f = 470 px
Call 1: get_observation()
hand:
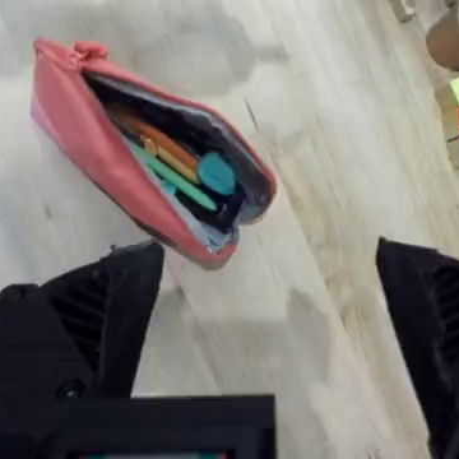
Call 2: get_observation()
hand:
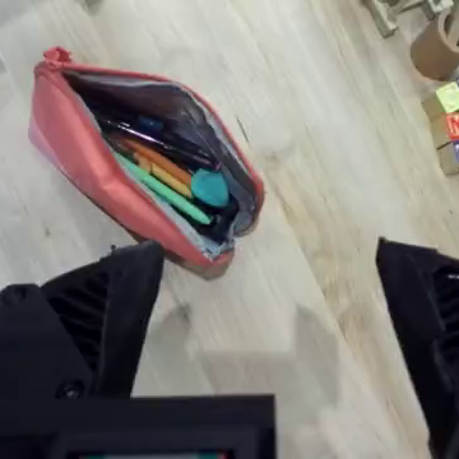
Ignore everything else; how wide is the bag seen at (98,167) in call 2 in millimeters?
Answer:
121 millimetres
